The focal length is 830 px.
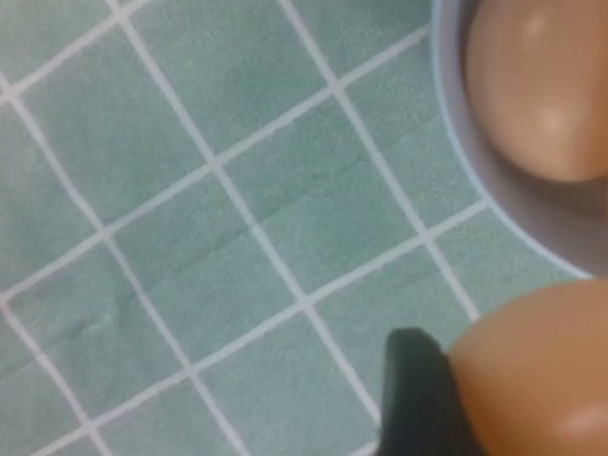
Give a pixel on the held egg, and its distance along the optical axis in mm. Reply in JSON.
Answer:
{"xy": [593, 423], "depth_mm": 98}

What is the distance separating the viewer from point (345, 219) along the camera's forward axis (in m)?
0.23

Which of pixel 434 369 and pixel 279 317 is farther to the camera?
pixel 279 317

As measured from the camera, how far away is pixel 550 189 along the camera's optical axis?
20.0 centimetres

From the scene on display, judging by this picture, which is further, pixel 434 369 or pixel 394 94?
pixel 394 94

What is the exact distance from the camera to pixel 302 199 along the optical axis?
9.20 inches

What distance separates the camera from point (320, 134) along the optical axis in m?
0.23

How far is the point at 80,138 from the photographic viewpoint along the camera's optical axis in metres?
0.24

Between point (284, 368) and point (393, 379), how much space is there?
15.0cm

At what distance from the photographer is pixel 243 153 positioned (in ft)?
0.76

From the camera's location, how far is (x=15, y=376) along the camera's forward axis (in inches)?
10.01

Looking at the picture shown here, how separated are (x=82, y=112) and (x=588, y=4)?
0.14 meters

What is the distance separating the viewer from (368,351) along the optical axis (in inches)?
9.49

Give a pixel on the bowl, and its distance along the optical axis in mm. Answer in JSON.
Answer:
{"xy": [479, 177], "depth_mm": 184}

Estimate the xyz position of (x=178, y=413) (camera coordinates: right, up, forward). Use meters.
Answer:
(-0.038, -0.056, 0.251)

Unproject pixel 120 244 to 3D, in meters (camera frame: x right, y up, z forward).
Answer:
(-0.054, -0.005, 0.242)

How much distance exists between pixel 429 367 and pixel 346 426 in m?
0.15

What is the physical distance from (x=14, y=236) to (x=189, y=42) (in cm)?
7.8
